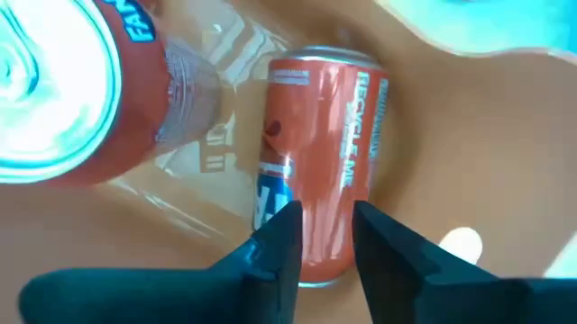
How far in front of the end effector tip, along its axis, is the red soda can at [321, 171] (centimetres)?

2.6 centimetres

